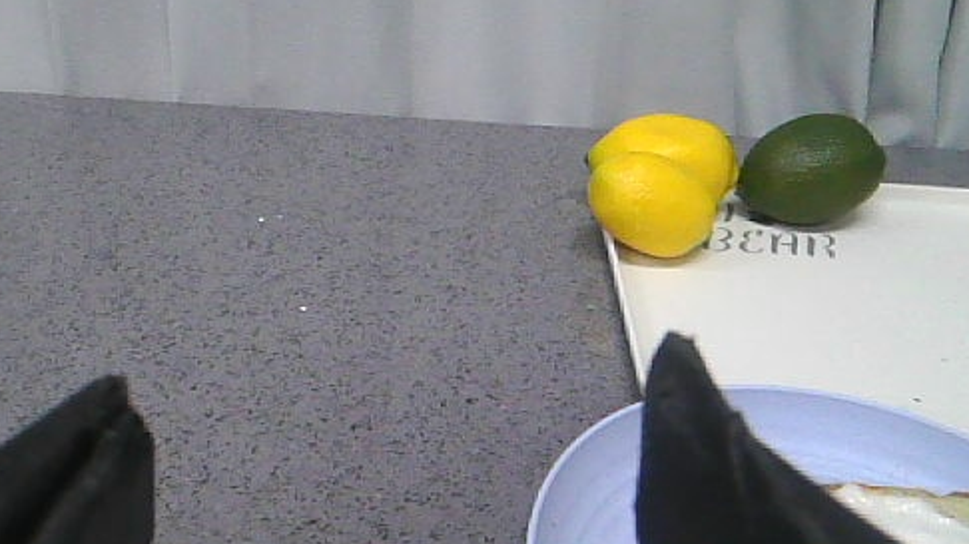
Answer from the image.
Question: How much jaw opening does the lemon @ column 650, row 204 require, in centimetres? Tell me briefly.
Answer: Something like 7.4 cm.

